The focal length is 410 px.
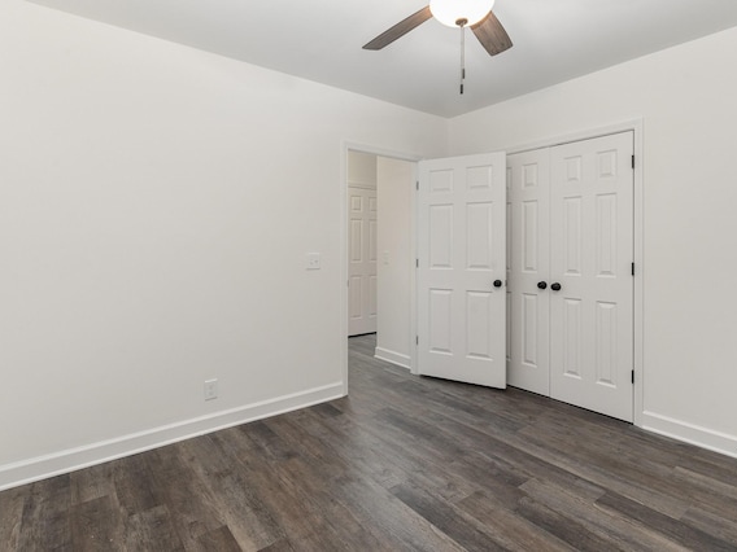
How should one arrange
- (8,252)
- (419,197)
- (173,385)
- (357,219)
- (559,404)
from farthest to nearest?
(357,219) > (419,197) > (559,404) > (173,385) > (8,252)

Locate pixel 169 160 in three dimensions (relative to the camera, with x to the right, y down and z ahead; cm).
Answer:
(-126, -74, 267)

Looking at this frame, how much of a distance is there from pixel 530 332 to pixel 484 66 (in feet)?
7.02

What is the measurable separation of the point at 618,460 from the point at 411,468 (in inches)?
47.7

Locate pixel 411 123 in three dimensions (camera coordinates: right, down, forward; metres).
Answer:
(0.41, -1.43, 3.86)

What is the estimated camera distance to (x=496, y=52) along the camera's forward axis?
6.78ft

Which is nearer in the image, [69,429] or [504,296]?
[69,429]

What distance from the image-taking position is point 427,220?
3.89 meters

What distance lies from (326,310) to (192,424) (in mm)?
1236

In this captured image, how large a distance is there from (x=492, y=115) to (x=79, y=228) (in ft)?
10.8

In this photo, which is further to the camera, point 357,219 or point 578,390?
point 357,219

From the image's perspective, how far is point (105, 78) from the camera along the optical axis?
96.9 inches

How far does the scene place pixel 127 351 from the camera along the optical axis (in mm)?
2568

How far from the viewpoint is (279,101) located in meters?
3.08

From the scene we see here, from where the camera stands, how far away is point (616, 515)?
1.88 m

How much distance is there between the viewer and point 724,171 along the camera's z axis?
7.93 feet

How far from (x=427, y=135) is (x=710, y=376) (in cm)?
293

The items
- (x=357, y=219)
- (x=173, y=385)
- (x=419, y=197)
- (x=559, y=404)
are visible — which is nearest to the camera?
(x=173, y=385)

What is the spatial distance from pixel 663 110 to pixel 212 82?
2.99 metres

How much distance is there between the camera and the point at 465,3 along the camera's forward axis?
64.2 inches

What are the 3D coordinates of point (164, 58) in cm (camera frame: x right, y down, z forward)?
(-127, -136, 263)

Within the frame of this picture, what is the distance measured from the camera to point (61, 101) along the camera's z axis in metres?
2.35

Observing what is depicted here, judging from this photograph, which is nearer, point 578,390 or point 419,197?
point 578,390
